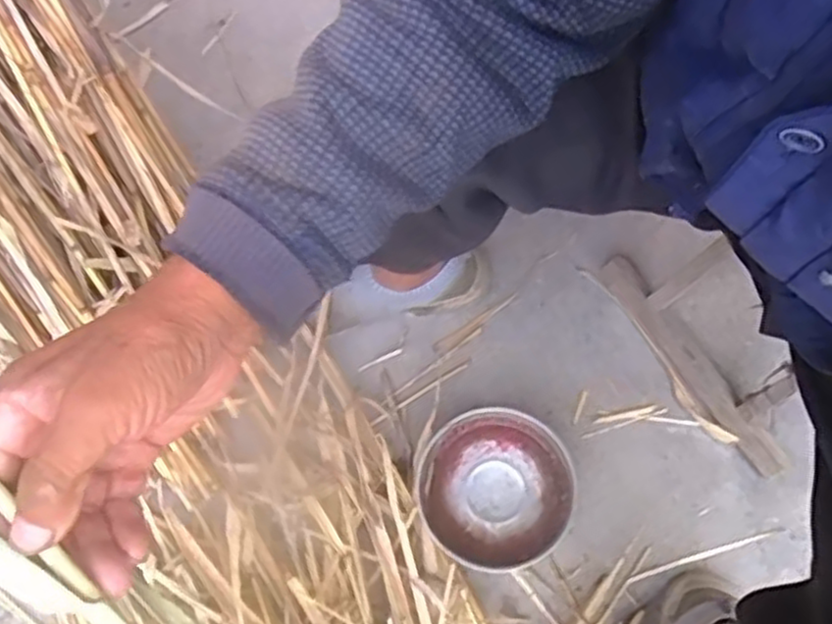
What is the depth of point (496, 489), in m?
0.750
